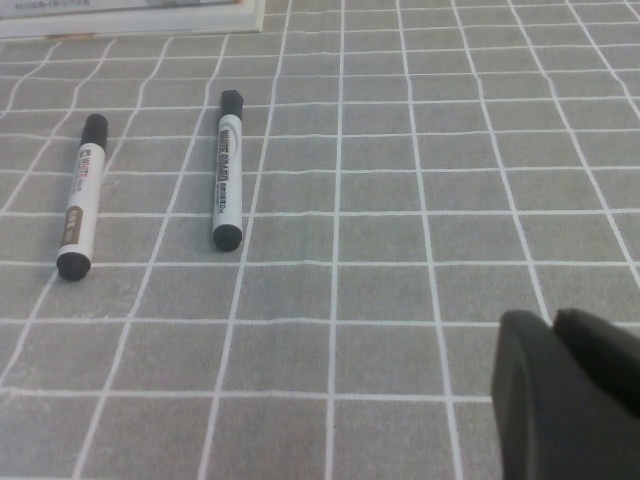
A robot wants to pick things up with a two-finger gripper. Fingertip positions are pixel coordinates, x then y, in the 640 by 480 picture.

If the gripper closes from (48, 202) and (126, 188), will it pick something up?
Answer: Yes

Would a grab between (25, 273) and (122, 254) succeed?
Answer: No

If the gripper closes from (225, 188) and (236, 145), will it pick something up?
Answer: No

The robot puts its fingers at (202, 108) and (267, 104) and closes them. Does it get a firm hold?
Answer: No

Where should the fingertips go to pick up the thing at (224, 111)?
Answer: [[201, 168], [260, 163]]

